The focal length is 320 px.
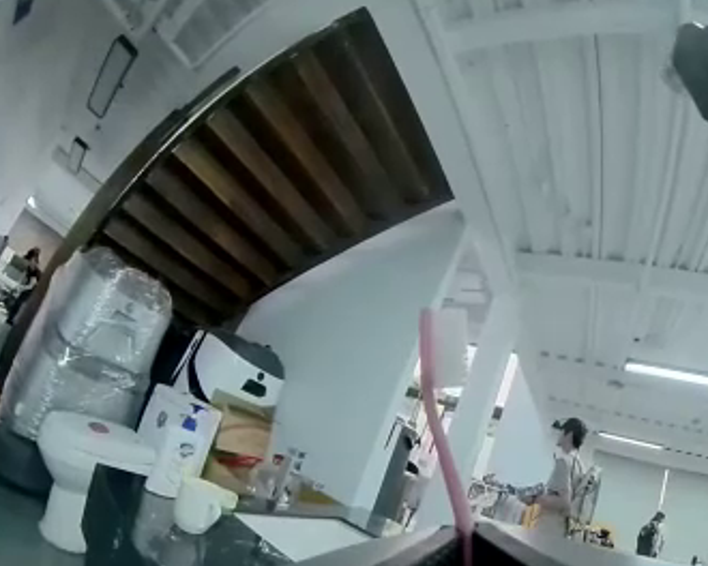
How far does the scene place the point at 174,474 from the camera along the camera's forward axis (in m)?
0.590

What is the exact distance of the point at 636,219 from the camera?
1.577 m

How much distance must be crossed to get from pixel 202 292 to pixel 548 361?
3668 mm

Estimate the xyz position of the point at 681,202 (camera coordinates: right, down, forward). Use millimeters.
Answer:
(1790, -630, 1307)

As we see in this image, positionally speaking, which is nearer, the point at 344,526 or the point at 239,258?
the point at 344,526

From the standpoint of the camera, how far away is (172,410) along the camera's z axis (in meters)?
1.334

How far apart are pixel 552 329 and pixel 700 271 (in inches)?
65.28

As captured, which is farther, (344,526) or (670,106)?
(670,106)

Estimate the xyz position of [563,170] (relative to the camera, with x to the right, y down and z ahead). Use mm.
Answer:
(1163, -746, 1687)

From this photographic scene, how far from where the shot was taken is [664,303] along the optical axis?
1.831m

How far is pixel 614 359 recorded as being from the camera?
2.711 metres

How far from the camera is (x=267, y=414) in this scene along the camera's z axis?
65.65 inches

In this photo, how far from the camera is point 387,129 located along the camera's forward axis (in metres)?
1.909

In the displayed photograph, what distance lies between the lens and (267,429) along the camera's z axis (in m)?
1.611

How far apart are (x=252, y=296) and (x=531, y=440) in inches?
160.71

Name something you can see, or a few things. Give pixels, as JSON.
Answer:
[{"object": "toothbrush", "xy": [445, 457]}]

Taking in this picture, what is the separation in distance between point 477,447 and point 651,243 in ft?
6.258

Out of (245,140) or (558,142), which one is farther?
(245,140)
